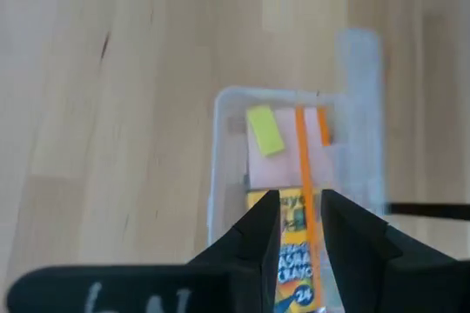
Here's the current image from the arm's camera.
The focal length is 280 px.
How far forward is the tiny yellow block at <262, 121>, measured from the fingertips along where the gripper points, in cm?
~16.4cm
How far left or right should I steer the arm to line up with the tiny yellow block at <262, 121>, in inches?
Left: 0.9in
